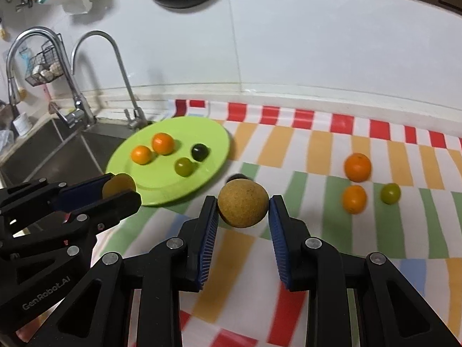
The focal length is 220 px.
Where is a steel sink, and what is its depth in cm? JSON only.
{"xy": [62, 154], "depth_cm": 47.2}
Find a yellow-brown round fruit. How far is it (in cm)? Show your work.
Location: (243, 207)
Endpoints: (220, 190), (264, 217)
Apparent span = √((264 − 220)² + (217 − 190)²) = 52 px
True span ≈ 2.8 cm
Distance from the camera = focal length × true span ÷ apparent span = 220 × 2.8 ÷ 52 = 11.8 cm
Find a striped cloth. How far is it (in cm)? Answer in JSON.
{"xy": [418, 218], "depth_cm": 20.5}
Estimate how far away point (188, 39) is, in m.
0.412
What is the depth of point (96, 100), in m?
0.624
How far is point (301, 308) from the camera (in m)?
0.159
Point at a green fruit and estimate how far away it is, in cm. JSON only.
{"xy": [391, 193], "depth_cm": 22.7}
